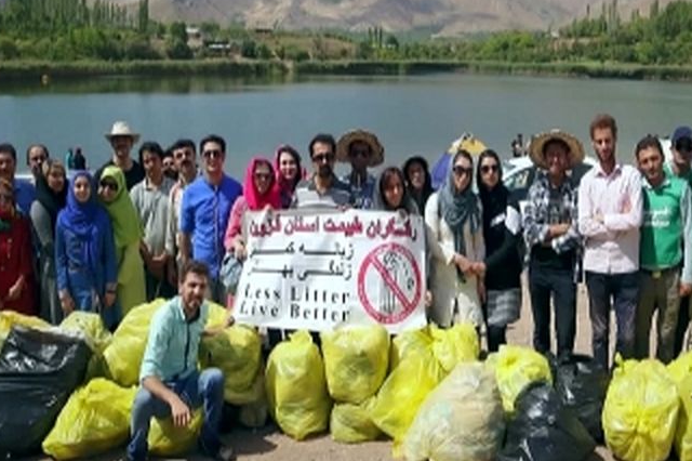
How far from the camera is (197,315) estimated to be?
14.6 ft

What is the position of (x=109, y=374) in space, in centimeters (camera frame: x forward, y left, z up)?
(478, 141, -86)

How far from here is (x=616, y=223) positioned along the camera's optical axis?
462 cm

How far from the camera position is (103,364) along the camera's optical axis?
4785mm

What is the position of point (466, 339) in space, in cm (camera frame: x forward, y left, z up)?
(473, -74, -66)

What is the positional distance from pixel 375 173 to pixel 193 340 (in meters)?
1.91

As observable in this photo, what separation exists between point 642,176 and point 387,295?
1.83 metres

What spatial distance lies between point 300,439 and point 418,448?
819 mm

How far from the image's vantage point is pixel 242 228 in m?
5.38

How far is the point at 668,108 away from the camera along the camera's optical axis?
1862 inches

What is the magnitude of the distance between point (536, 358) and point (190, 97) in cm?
5138

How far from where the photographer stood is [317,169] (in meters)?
5.17

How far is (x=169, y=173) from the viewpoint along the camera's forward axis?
266 inches

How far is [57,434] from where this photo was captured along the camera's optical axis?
4420mm

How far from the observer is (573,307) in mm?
5001

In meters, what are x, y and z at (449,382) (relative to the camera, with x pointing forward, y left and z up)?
(4.29, -0.57, -0.83)

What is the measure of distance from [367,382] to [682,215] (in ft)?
7.34

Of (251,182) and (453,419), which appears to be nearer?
(453,419)

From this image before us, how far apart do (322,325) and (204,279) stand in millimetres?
1037
